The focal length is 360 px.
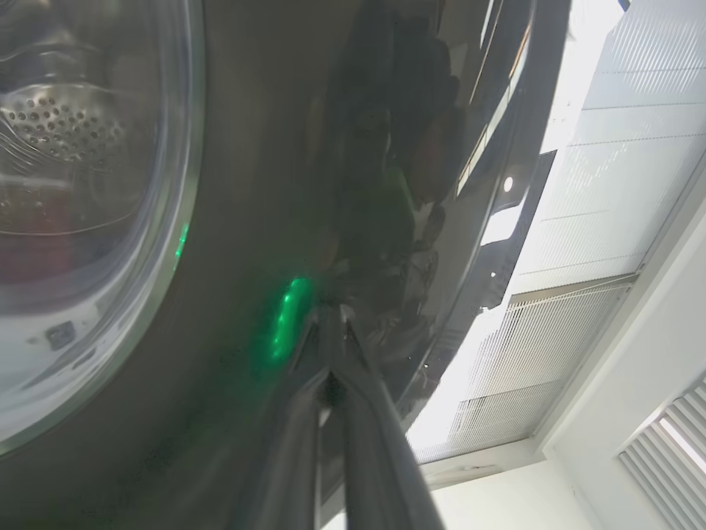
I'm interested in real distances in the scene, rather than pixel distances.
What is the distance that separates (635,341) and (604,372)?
283 millimetres

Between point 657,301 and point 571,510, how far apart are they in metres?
1.459

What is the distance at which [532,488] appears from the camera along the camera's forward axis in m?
2.450

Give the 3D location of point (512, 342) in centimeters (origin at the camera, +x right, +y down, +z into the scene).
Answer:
(85.8, 42.4, 203.3)

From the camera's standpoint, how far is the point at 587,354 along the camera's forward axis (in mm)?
2240

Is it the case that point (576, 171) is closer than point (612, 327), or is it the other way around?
point (576, 171)

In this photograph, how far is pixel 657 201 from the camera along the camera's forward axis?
1632mm

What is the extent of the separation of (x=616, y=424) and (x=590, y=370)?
0.998 feet

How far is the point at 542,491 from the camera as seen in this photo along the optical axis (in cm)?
243.0

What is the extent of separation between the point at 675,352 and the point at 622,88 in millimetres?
1301

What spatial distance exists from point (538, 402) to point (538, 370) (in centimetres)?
35.9

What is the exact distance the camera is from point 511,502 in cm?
237.4

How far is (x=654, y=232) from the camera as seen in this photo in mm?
1741

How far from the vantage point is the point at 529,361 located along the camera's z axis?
2.166 m

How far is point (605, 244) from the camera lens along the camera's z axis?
68.38 inches

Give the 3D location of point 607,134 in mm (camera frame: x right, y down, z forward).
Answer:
(951, -489, 1389)

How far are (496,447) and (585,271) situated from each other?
153.8 centimetres

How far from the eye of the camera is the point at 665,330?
1827mm

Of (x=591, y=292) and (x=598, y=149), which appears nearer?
(x=598, y=149)

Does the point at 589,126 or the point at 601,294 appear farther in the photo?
the point at 601,294

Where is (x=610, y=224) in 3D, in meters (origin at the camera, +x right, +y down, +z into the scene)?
(1.137, -0.177, 1.663)
